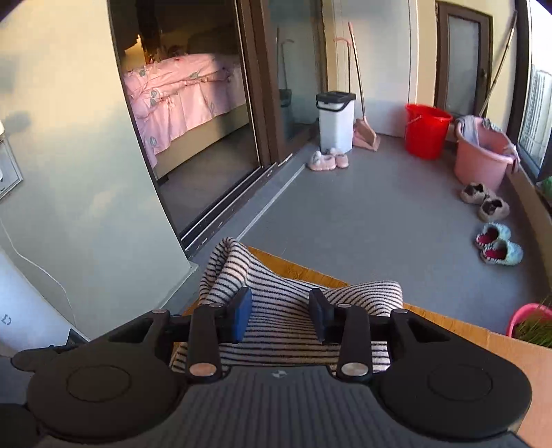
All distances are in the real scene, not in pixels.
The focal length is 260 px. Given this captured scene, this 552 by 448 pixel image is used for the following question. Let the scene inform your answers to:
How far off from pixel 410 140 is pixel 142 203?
1630 millimetres

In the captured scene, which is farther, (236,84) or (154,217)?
(236,84)

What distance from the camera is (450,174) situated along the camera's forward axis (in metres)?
1.316

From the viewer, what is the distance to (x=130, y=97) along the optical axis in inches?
39.46

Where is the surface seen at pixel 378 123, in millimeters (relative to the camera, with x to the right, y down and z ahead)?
(762, -855, 1749)

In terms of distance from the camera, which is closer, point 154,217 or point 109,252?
point 109,252

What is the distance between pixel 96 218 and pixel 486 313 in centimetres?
123.0

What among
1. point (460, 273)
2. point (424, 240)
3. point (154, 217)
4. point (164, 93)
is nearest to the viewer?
point (154, 217)

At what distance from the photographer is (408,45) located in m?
1.267

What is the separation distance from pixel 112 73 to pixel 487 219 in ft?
5.003

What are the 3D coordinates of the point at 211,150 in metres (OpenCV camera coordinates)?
(-0.492, -0.614, 1.766)

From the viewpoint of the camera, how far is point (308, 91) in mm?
1744

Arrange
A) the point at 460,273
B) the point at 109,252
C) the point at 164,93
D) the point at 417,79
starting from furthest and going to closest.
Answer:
1. the point at 417,79
2. the point at 164,93
3. the point at 460,273
4. the point at 109,252

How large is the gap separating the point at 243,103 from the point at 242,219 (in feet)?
4.005

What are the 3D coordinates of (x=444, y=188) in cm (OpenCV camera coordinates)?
(92.9, -26.1, 121.8)

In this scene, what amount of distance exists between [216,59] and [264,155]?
0.760 meters

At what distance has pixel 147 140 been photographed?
4.043ft

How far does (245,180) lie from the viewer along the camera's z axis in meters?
1.315

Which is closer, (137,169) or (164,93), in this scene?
(137,169)

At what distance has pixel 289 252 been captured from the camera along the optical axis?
0.986 metres

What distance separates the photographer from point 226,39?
1.375 meters

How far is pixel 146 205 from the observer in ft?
2.125

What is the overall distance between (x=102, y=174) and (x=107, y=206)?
85 millimetres
